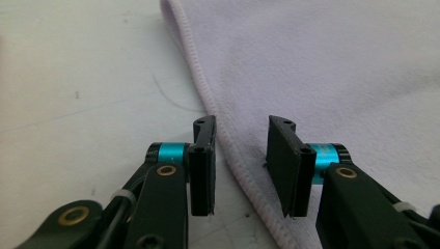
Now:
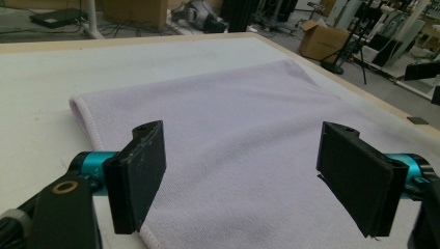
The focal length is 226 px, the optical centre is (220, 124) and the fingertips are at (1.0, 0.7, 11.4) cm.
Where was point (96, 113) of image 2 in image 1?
[194, 18]
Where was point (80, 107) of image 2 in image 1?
[174, 7]
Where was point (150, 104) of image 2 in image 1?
[259, 14]
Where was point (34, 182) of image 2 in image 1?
[124, 98]
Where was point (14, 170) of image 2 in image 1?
[104, 80]
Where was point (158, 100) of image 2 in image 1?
[268, 9]
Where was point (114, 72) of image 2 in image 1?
out of view
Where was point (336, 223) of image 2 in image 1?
out of view
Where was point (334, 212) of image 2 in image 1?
out of view
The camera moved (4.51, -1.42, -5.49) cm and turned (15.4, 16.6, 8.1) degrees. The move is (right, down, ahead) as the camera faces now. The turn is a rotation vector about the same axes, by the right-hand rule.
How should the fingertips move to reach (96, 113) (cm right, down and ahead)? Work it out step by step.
Match in image 1: (194, 18)
Lens distortion: small
Corrected for the turn = (194, 18) rotated by (-15.4, -16.6, -8.1) degrees = (118, 89)
Disparity in y = 89 - 113 = -24 px
Pixels from centre = 89 - 124 = -35 px
Depth = (focal length · move down - pixels from centre · move ahead) / disparity = (226 · (-1.42) - (-35) · (-5.49)) / (-24) = (-320.92 - 192.15) / (-24) = -513.07 / (-24) = 21.4 cm
Right of the camera = (x - centre x) · depth / focal length = (96 - 220) · 21.4 / 226 = -11.7 cm
Down from the camera = (y - centre y) · depth / focal length = (113 - 124) · 21.4 / 226 = -1.0 cm
From the fingertips = (right, down, depth) - fingertips = (-11.7, -1.0, 21.4) - (1.0, 0.7, 11.4) = (-12.7, -1.7, 10.0) cm
Would closing now pinch that exact spot? no
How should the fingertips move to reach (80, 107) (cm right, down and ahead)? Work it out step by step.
Match in image 1: (174, 7)
Lens distortion: small
Corrected for the turn = (174, 7) rotated by (-15.4, -16.6, -8.1) degrees = (95, 80)
Disparity in y = 80 - 107 = -27 px
Pixels from centre = 80 - 124 = -44 px
Depth = (focal length · move down - pixels from centre · move ahead) / disparity = (226 · (-1.42) - (-44) · (-5.49)) / (-27) = (-320.92 - 241.56) / (-27) = -562.48 / (-27) = 20.8 cm
Right of the camera = (x - centre x) · depth / focal length = (80 - 220) · 20.8 / 226 = -12.9 cm
Down from the camera = (y - centre y) · depth / focal length = (107 - 124) · 20.8 / 226 = -1.6 cm
From the fingertips = (right, down, depth) - fingertips = (-12.9, -1.6, 20.8) - (1.0, 0.7, 11.4) = (-13.9, -2.3, 9.4) cm
Would closing now pinch that exact spot? no
